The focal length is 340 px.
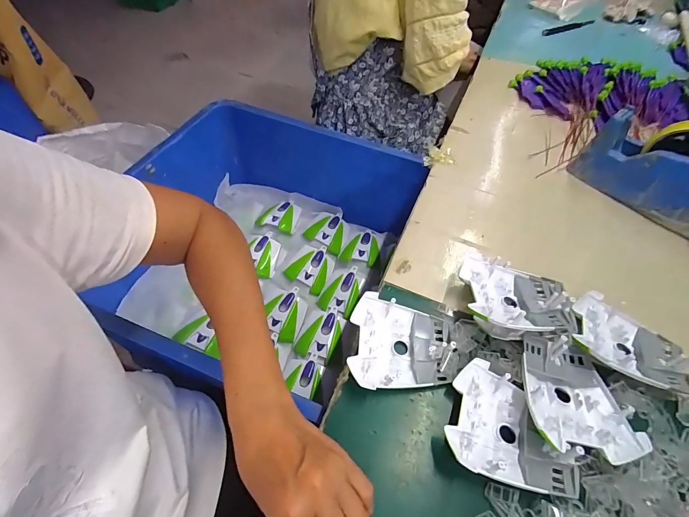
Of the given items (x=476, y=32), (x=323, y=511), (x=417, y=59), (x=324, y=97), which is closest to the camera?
(x=323, y=511)

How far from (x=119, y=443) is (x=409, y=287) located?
33.4 cm

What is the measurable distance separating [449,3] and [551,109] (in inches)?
10.38

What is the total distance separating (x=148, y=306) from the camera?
657 mm

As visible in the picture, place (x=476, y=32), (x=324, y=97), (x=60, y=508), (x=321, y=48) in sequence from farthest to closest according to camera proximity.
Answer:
(x=476, y=32), (x=324, y=97), (x=321, y=48), (x=60, y=508)

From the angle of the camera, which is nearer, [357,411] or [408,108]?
[357,411]

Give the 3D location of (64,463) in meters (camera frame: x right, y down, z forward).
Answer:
(-0.216, 0.158, 0.266)

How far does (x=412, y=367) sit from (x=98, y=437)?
29.5 centimetres

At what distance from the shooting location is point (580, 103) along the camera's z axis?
0.650 meters

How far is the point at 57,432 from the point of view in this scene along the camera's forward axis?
9.69 inches

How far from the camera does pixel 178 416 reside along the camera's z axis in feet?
1.378

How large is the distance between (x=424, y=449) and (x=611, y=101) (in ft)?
2.295

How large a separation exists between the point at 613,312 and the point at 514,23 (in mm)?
806

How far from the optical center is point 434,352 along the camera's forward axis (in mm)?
369

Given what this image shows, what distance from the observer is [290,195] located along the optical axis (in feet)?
2.724

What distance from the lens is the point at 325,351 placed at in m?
0.623

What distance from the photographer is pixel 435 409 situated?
34.2cm

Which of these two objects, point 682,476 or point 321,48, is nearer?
point 682,476

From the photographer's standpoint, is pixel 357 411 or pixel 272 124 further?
pixel 272 124

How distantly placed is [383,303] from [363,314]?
2.7 cm

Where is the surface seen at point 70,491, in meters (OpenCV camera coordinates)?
(-0.223, 0.189, 0.280)

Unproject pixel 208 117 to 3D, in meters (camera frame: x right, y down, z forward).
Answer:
(-0.282, -0.292, 0.714)

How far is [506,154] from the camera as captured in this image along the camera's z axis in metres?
0.571
